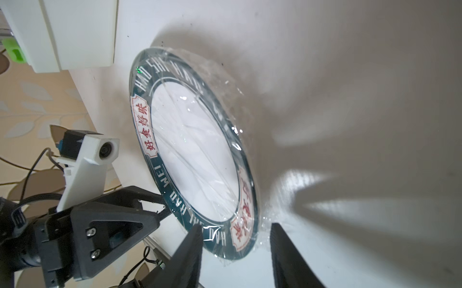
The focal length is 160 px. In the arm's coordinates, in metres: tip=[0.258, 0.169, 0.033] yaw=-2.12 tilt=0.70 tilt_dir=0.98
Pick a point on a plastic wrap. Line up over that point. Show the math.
Plastic wrap: pixel (185, 95)
Spot straight below the gripper: (250, 214)
Gap right in the image ~ -0.064 m
Gap up in the image ~ 0.065 m
Image right, in the arm's axes = (cos(yaw), sin(yaw)) = (cos(-2.12), sin(-2.12)) = (-0.522, -0.853)
Image up, in the arm's axes = (-sin(yaw), cos(yaw)) = (0.853, -0.522)
Move = gap right * image right + gap up * image up = -0.064 * (-0.522, -0.853) + 0.065 * (0.853, -0.522) = (0.089, 0.021) m
Target = tip + move = (0.258, 0.169) + (0.089, 0.021) = (0.347, 0.190) m
Length of the move = sqrt(0.089**2 + 0.021**2) = 0.091 m
Lined up before the move (within 0.02 m)? 0.091 >= 0.02, so no
